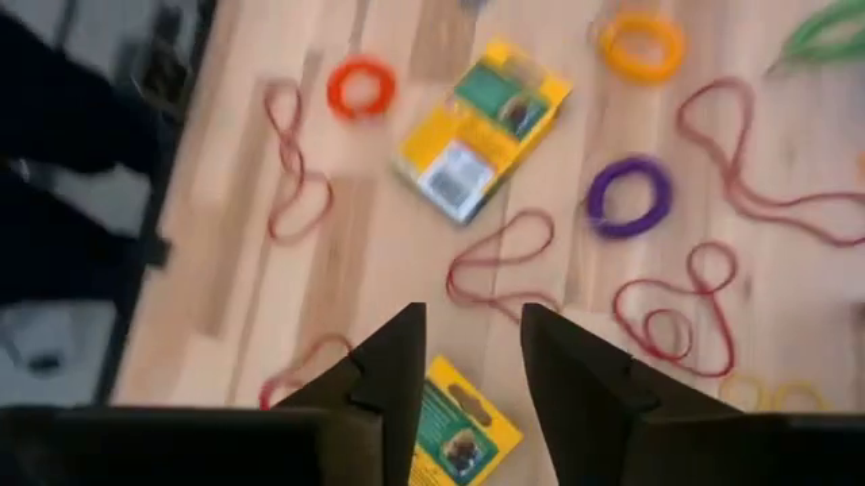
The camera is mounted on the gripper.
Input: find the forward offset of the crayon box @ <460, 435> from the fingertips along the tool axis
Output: About 11.3 centimeters, forward only.
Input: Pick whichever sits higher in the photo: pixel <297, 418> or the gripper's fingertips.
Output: In the photo, the gripper's fingertips appear higher than pixel <297, 418>.
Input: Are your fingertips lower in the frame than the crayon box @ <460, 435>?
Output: No.
